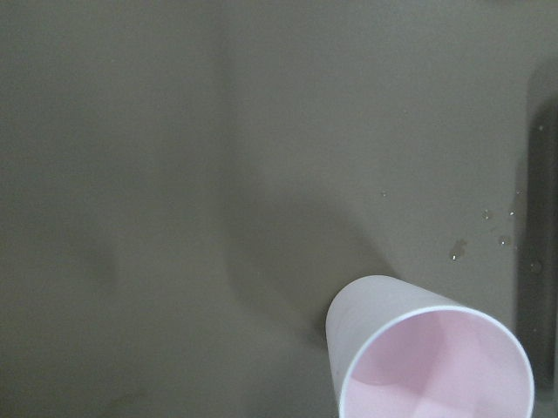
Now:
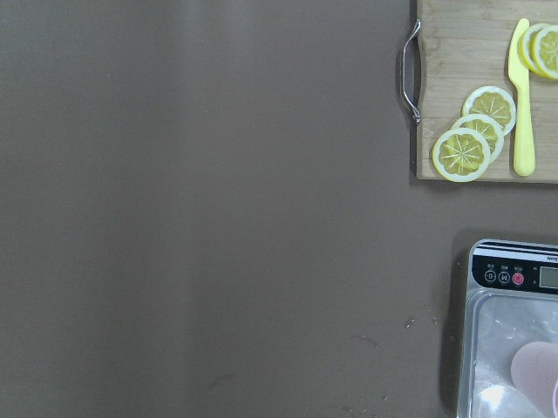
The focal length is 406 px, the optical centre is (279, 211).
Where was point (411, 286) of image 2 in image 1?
[458, 181]
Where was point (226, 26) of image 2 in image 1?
out of view
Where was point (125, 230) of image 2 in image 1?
out of view
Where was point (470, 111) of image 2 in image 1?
out of view
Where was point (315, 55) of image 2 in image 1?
out of view
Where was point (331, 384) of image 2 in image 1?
[327, 380]
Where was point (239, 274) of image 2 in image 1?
[118, 205]
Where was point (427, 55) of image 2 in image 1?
out of view
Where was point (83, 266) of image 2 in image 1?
out of view
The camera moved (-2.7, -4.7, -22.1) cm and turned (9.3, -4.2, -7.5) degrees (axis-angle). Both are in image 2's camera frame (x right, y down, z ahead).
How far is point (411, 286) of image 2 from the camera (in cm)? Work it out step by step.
In image 1: (458, 181)
Lens distortion: small
Without the rotation = (458, 181) rotated by (-9.3, 4.2, 7.5) degrees = (494, 274)
Shift in x = 494 - 411 = 83 px
Pixels from centre = 494 - 279 = 215 px
Depth = (focal length * move right - pixels from centre * move ahead) / shift = (406 * (-2.7) - 215 * (-22.1)) / 83 = (-1096.2 - (-4751.5)) / 83 = 3655.3 / 83 = 44.0 cm
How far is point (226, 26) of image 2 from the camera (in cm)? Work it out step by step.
In image 1: out of view, so can't triangulate
Depth by eye: about 45.8 cm
